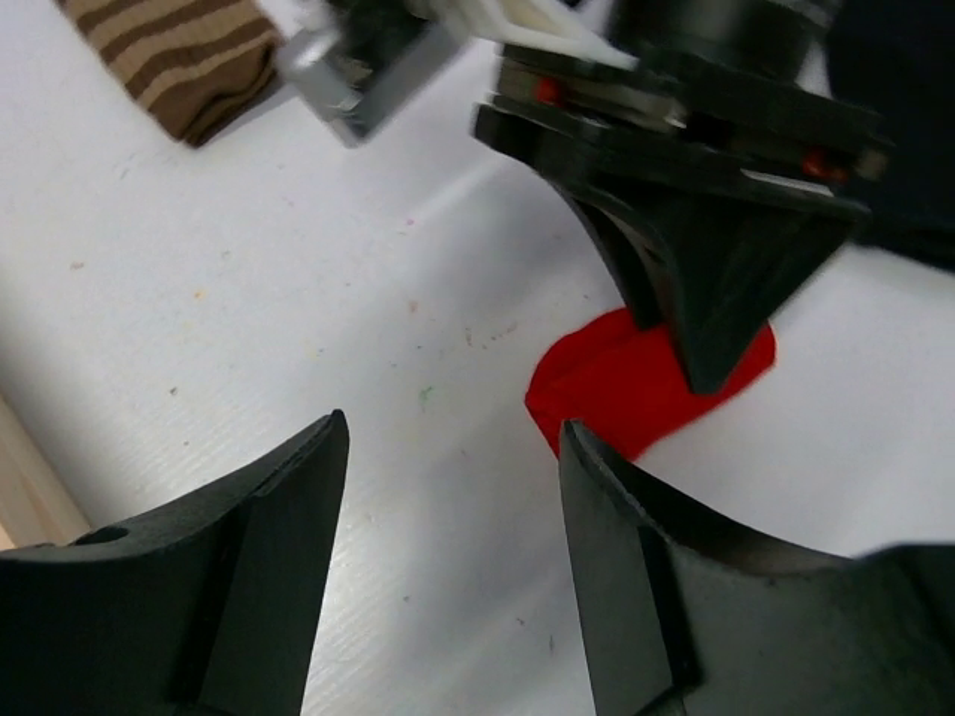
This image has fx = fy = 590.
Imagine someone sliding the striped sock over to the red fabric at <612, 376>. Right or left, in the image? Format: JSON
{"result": "right"}
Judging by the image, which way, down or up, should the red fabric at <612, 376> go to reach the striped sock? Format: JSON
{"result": "up"}
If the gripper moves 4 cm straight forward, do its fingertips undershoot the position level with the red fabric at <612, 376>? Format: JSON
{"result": true}
